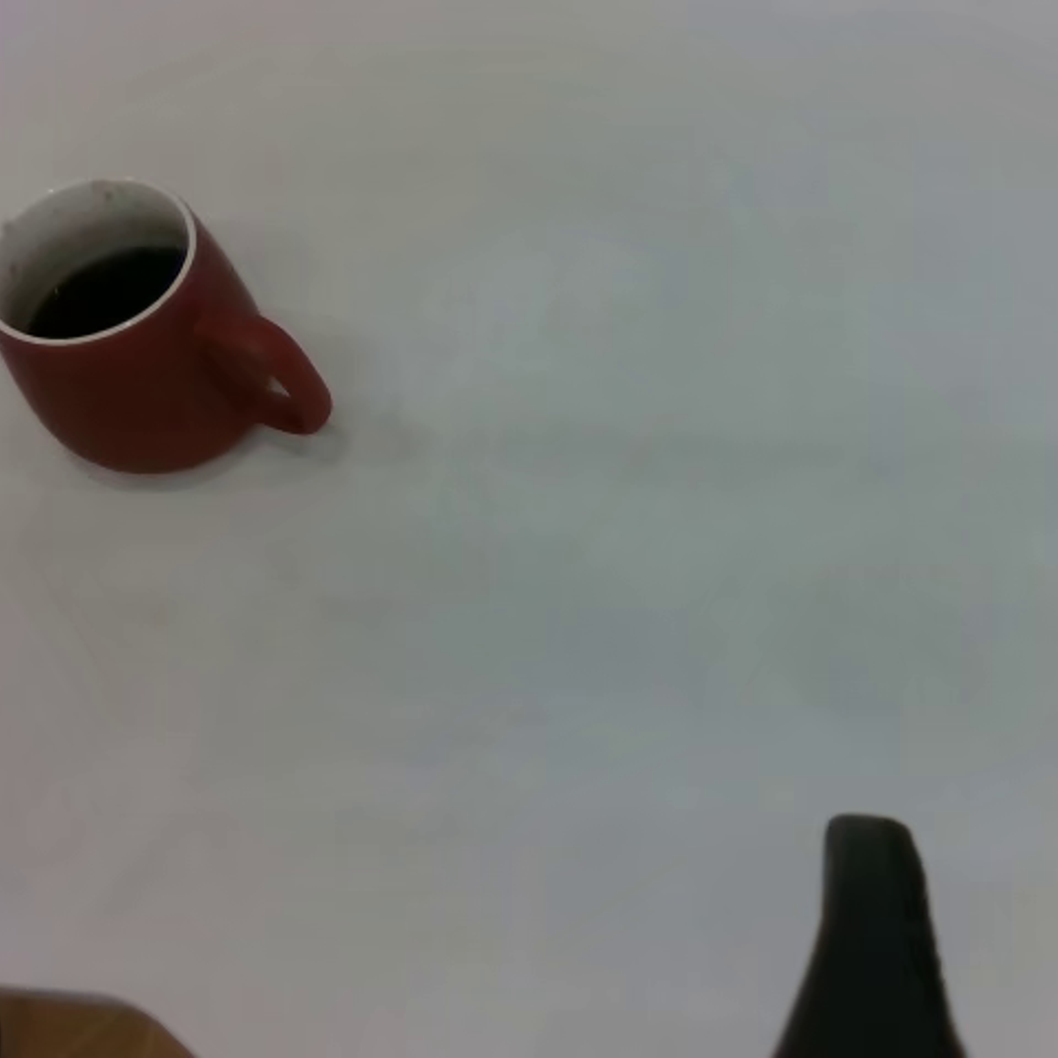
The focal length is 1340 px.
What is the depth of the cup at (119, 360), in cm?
53.9
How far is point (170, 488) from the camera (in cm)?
55.2
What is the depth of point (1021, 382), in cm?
58.1
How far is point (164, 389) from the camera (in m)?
0.52
